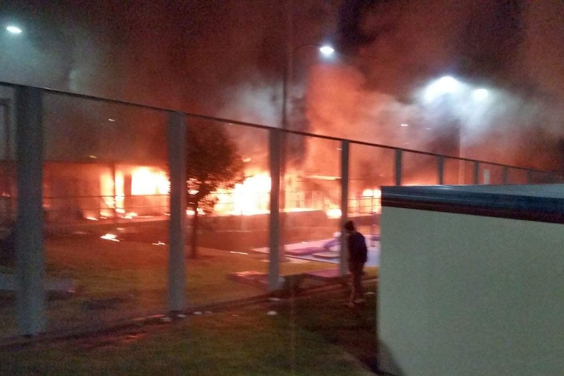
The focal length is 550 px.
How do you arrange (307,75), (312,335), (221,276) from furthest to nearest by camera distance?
(307,75) > (221,276) > (312,335)

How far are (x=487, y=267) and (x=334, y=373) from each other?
5.61ft

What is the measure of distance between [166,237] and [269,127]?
2.26 m

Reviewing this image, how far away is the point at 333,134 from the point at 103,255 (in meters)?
12.0

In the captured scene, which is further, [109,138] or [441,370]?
[109,138]

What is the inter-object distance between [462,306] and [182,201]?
12.5 ft

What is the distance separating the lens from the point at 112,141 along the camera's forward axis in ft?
27.6

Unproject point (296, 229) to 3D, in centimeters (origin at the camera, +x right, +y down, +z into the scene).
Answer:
(30, 88, 1153)

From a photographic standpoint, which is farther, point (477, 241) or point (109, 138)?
point (109, 138)

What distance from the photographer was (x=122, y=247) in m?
8.08

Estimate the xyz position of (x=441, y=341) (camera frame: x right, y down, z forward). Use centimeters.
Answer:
(125, 120, 426)

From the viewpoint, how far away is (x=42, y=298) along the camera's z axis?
219 inches

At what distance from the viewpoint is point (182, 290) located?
6.83 metres

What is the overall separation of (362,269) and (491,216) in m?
3.80

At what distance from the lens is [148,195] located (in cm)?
705

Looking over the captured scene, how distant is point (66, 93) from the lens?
5684mm

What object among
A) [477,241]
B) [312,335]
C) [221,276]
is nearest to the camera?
[477,241]

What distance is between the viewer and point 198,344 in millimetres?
5469

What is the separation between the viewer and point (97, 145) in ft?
26.8

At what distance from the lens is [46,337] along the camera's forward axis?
5.49m

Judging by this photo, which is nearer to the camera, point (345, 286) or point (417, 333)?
point (417, 333)

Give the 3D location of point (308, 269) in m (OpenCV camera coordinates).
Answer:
(0.50, 1.53, 10.34)

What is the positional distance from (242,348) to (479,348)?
2.36m
